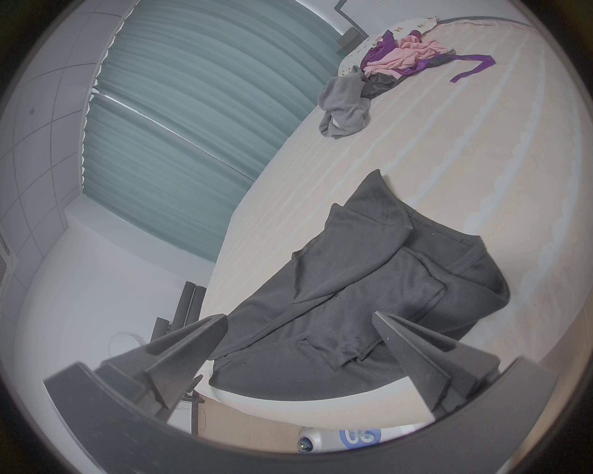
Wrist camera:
the spot at (317, 167) range from camera: 42.5 cm
camera-nearest of the spot at (389, 326) and the spot at (295, 311): the spot at (389, 326)
the spot at (263, 375) distance to camera: 20.9 cm
depth at the spot at (386, 277): 14.3 cm
range to the spot at (228, 219): 200.9 cm
the spot at (243, 104) depth estimate: 116.0 cm
direct distance the spot at (386, 277)–the spot at (295, 311): 14.0 cm
